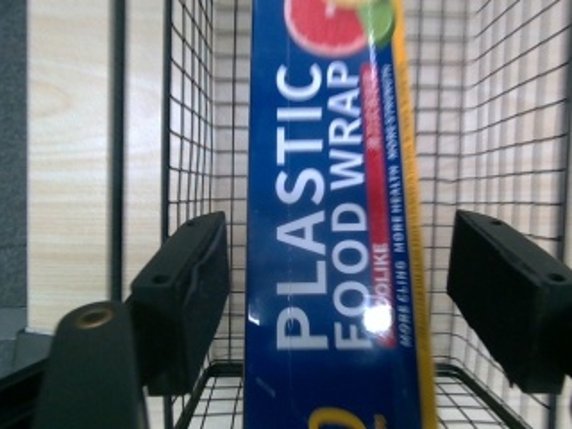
**Where along the depth axis is the spot at pixel (18, 20), counting from the camera? (Unit: centimeters) Leave out the unit.**
87.0

**From the camera's viewpoint, is the spot at pixel (390, 288) closer in than the spot at pixel (213, 183)? Reply YES or NO.**
YES

**Pick the farther one: the spot at pixel (142, 211) or the spot at pixel (308, 285).**
spot at pixel (142, 211)

**From this vantage point, how far off is the spot at pixel (403, 329)? (Unit: centimeters) Leave out the unit.**
8.8

**What's the camera's distance to the spot at pixel (522, 127)? (Unit: centimeters) Leave out the unit.**
21.9

**How far is it from the spot at pixel (308, 285) over to the spot at pixel (18, 20)? (Unit: centimeters) Leave out the unit.**
107.3

